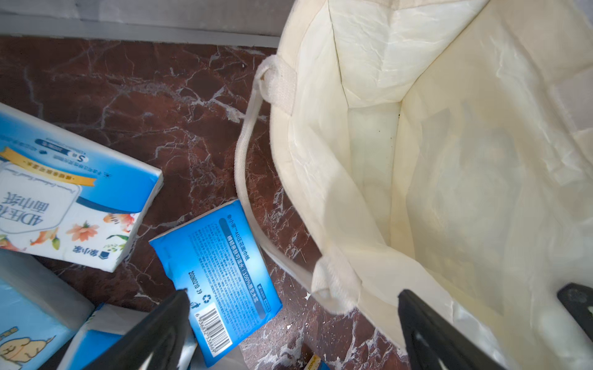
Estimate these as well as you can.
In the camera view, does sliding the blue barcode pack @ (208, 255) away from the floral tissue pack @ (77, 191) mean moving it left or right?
right
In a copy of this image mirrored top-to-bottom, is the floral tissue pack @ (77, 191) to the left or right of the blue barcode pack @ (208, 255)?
left
